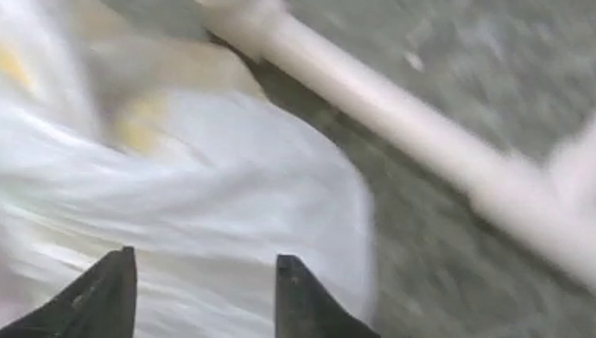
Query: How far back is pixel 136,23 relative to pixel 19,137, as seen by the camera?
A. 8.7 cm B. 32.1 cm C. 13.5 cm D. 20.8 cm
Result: D
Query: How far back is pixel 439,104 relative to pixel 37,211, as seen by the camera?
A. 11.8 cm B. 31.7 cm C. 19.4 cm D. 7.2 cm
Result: C
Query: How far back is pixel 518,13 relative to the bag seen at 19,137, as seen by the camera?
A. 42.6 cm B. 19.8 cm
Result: B
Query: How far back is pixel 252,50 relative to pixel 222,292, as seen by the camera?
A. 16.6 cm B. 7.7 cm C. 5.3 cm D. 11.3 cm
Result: A
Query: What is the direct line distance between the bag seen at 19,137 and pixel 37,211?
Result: 2.0 cm.
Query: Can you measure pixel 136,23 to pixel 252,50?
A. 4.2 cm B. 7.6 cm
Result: B
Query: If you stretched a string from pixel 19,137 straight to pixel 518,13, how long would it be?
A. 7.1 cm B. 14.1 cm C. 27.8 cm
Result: C
